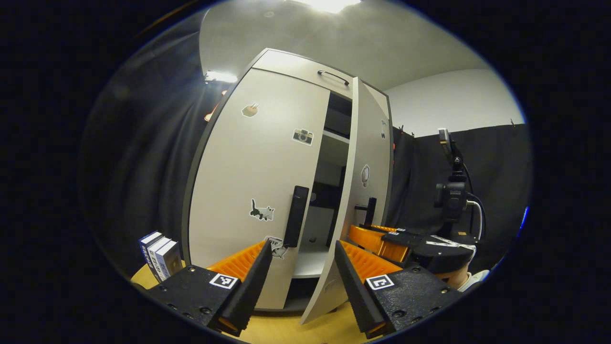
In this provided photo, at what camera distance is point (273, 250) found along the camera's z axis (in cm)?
29.5

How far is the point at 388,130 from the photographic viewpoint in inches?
17.05

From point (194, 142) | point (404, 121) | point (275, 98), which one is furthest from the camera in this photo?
point (404, 121)

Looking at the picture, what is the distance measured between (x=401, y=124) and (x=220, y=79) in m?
1.784

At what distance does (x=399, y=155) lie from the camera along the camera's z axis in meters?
1.020

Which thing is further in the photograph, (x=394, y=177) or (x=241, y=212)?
(x=394, y=177)

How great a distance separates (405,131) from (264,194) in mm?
1619

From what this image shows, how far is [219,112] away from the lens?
0.927ft

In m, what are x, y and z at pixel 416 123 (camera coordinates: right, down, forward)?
(1.147, -0.579, 1.188)

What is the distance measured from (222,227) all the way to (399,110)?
1.968m

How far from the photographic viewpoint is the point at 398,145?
1.030 meters

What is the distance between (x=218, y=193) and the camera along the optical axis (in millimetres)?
271

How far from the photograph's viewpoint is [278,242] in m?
0.301

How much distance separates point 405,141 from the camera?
106.3 centimetres

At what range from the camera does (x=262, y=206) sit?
11.78 inches

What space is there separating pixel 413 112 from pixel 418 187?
37.80 inches

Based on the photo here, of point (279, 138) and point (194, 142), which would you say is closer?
point (279, 138)

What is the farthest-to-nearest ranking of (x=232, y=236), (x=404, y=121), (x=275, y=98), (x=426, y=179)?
1. (x=404, y=121)
2. (x=426, y=179)
3. (x=275, y=98)
4. (x=232, y=236)

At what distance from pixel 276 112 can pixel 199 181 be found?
9.55 inches

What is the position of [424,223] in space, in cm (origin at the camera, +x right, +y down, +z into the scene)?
(88.8, 41.9, 81.4)

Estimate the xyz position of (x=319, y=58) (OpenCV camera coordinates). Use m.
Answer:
(0.171, -1.503, 1.275)

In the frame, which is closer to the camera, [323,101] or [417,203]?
[323,101]

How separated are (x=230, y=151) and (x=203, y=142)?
6.9 cm
